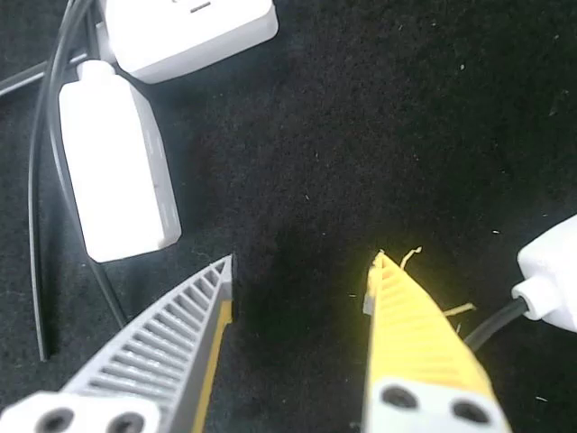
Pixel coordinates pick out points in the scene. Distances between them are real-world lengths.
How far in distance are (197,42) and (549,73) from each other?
0.390 ft

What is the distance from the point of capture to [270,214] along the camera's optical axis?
0.140 metres

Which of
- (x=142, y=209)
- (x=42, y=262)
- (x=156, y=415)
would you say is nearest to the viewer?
(x=156, y=415)

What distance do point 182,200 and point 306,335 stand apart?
62 millimetres

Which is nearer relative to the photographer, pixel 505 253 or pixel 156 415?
pixel 156 415

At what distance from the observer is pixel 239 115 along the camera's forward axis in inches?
5.52

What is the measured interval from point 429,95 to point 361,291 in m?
0.071

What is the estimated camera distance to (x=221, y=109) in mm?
140

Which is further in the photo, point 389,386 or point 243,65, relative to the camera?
point 243,65

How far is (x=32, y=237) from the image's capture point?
0.434ft

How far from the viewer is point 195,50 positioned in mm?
122

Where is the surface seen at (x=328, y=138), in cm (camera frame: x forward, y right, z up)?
(14.1, 1.7, 2.5)

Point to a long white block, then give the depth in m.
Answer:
[118, 171], 0.111 m

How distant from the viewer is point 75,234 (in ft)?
0.458

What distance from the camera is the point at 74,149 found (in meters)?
0.110

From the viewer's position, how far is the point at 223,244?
0.460 feet

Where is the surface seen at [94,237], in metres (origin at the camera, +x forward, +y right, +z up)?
(0.111, -0.050, -0.007)
